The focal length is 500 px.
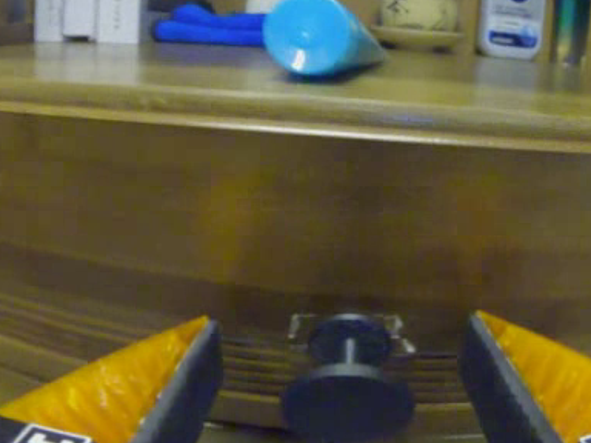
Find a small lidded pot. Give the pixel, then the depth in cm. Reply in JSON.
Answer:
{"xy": [419, 3], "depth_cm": 35.1}

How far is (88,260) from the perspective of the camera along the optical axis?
0.160 m

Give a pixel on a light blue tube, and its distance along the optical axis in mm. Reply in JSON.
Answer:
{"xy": [319, 34], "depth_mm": 155}

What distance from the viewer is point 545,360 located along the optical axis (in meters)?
0.117

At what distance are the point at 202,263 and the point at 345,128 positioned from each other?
2.58 inches

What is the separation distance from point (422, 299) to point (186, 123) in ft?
0.302

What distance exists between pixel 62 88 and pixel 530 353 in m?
0.166

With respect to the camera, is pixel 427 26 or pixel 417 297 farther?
pixel 427 26

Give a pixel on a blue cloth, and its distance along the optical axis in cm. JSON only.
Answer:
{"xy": [208, 25], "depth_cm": 32.9}

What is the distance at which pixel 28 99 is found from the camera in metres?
0.140

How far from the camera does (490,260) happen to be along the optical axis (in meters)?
0.140

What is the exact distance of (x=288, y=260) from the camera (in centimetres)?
14.8

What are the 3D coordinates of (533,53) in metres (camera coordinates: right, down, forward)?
(0.217, -0.170, 0.390)

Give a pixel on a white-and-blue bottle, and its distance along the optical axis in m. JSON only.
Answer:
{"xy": [511, 2], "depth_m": 0.368}

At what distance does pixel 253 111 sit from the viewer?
5.22 inches

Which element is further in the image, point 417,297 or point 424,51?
point 424,51

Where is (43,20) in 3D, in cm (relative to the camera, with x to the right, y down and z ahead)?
(-20.5, -16.8, 32.4)

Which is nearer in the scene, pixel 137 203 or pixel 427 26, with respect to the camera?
pixel 137 203

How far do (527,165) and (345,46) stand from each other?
0.077 metres

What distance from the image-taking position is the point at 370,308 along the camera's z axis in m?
0.154

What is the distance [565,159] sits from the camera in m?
0.122
